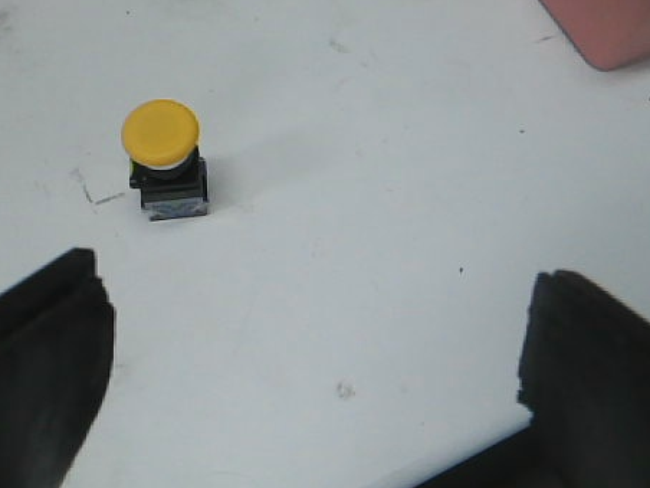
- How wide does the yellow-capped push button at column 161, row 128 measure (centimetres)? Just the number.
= 3.7
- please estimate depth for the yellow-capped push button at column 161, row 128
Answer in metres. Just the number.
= 0.348
